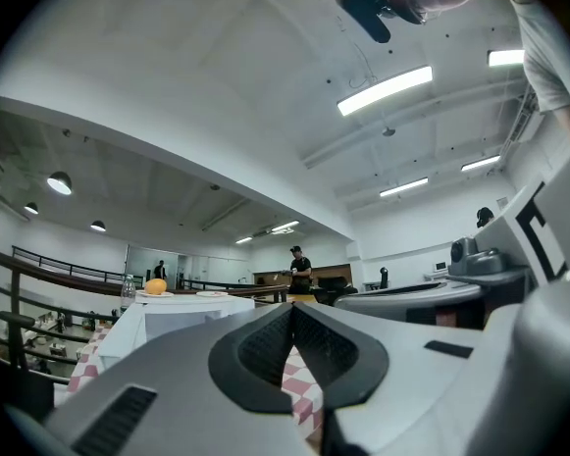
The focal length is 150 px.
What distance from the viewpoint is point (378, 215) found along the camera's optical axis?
428.9cm

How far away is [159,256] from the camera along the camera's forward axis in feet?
14.159

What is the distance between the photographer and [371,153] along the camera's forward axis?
280.8cm

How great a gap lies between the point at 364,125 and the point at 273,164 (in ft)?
6.133

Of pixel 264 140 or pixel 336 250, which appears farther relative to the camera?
pixel 336 250

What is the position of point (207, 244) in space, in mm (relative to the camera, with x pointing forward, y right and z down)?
(5364, -3001, 650)

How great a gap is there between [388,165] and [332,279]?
3.259 m

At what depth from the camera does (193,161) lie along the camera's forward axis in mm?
1257

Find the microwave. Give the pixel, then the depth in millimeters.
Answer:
(184, 307), 415 millimeters

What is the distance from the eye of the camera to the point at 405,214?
3743 mm

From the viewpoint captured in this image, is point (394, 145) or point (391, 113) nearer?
point (391, 113)

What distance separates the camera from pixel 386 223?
4.102 meters

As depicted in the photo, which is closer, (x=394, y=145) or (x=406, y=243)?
(x=394, y=145)

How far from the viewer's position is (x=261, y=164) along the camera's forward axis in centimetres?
204.7

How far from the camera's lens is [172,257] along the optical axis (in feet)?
15.299

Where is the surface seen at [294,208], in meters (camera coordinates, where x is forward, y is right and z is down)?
(2.395, 0.160, -0.321)

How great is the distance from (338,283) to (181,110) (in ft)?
8.496

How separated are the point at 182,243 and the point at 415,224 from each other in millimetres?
7672
